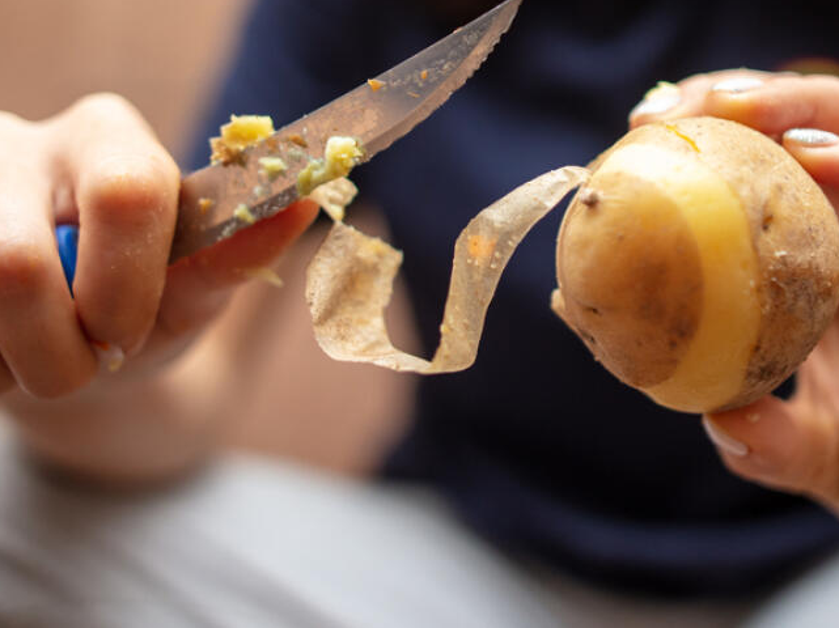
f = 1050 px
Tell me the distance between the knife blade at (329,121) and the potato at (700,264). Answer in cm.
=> roughly 8.1 centimetres
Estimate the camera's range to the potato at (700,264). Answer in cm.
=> roughly 19.9 centimetres
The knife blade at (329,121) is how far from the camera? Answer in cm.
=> roughly 21.9 centimetres
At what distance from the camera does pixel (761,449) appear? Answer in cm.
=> roughly 22.6 centimetres
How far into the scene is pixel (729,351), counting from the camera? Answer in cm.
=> roughly 20.3 centimetres
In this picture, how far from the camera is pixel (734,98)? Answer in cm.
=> roughly 21.6 centimetres
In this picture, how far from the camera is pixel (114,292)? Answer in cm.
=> roughly 21.8 centimetres
